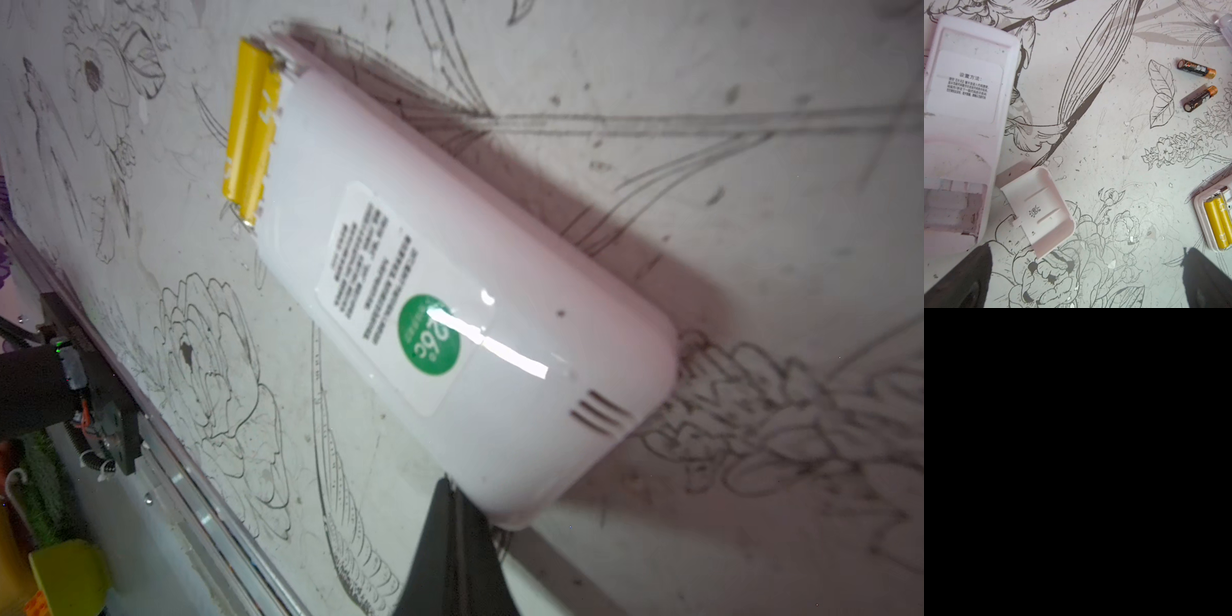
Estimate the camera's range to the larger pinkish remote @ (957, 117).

143 mm.

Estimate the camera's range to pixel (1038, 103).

175 mm.

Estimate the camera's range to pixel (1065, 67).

184 mm.

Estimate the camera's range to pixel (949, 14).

160 mm.

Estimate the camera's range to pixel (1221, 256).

218 mm.

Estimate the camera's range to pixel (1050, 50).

181 mm.

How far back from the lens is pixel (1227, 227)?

201 mm.

